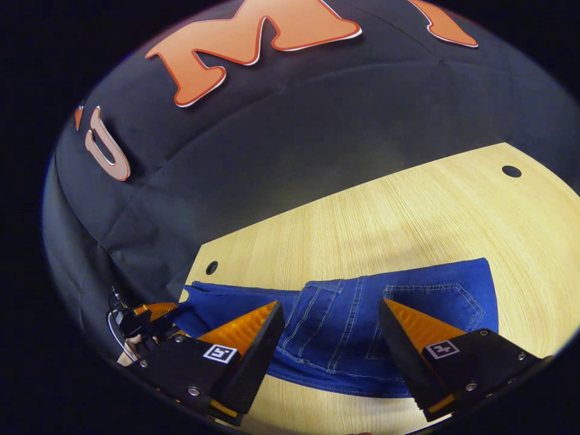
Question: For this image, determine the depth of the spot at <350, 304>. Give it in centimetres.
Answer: roughly 21.7 cm

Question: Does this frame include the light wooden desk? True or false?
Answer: true

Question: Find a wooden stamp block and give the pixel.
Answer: No wooden stamp block in view, so I can't say.

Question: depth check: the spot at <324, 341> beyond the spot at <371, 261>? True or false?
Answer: false

